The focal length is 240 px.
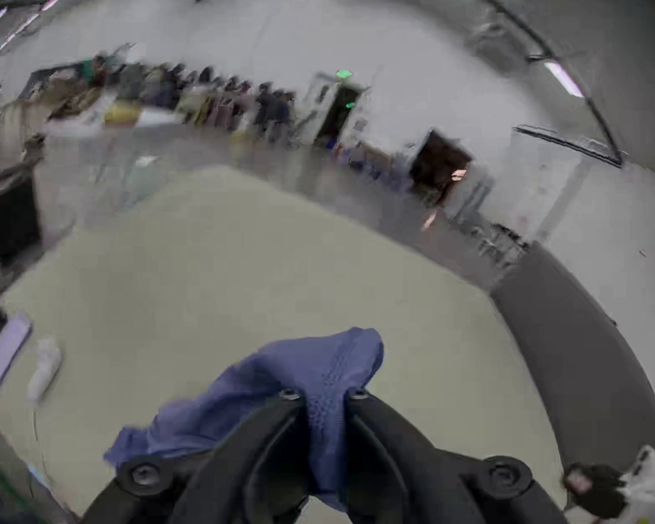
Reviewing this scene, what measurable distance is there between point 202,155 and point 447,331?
4.107m

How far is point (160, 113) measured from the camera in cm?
387.4

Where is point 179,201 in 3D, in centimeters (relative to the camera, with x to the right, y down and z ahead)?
(-66.7, -28.1, 94.1)

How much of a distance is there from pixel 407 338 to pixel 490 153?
779.7cm

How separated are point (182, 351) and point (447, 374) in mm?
792

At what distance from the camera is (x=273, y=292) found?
2.341ft

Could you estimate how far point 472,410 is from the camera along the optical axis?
591mm

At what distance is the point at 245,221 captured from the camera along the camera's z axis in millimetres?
1015

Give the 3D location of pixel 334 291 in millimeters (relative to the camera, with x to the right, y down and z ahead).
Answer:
(26, 103, 843)

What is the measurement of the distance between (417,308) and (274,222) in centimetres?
75.2

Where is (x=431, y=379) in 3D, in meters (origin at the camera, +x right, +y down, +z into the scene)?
(0.333, 0.367, 0.656)

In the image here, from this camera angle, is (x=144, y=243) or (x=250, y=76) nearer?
(x=144, y=243)

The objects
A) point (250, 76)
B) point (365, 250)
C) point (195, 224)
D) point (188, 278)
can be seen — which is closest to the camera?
point (188, 278)

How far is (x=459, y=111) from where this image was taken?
535.0 cm

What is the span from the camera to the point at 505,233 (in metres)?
4.767

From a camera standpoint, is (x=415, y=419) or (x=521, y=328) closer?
(x=415, y=419)

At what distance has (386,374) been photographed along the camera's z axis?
0.613 m

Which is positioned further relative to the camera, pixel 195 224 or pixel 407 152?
pixel 407 152

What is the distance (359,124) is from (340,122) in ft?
1.725

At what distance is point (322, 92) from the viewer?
546.9 centimetres

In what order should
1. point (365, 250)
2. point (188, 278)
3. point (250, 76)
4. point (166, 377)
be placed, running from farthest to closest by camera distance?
point (250, 76)
point (365, 250)
point (188, 278)
point (166, 377)

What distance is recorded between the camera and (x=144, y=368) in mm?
368

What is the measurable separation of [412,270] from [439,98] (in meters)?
6.650
